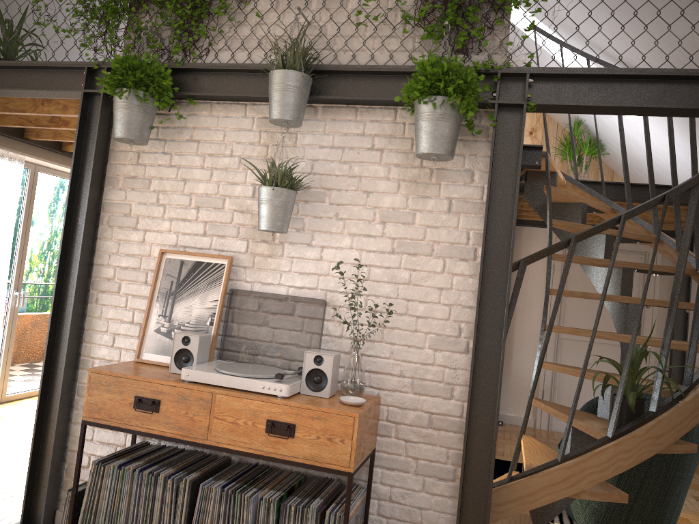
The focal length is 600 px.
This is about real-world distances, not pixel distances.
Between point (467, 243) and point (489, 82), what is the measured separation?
2.48 feet

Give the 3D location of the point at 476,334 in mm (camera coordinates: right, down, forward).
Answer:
(567, 438, 2693)

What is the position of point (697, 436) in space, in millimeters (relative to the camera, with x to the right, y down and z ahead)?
(2186, 1255, 3794)

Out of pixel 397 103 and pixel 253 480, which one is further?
pixel 397 103

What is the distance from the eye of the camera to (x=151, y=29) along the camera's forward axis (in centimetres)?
321

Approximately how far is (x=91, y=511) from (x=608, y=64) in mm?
4626

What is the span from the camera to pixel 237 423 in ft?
8.27

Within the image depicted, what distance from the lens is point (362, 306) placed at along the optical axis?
2.90m

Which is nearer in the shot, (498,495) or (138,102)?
(498,495)

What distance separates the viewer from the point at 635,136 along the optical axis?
5.69m

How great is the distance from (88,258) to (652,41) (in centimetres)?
385

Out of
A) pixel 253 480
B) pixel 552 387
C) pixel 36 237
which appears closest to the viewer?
pixel 253 480

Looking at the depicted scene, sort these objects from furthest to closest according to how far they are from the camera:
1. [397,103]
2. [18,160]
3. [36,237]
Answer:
[36,237], [18,160], [397,103]

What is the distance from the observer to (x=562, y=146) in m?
6.72

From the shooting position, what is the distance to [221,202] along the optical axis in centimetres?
314

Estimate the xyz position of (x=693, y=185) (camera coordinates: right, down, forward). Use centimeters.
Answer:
(169, -25, 297)

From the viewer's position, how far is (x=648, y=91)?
2.63 m

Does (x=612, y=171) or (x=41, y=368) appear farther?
(x=612, y=171)

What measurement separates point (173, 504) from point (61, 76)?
2390 millimetres

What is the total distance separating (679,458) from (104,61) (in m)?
4.15

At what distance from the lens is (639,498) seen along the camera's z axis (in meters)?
3.77

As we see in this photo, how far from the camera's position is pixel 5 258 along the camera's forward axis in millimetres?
5188

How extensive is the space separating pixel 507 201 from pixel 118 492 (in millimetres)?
2154
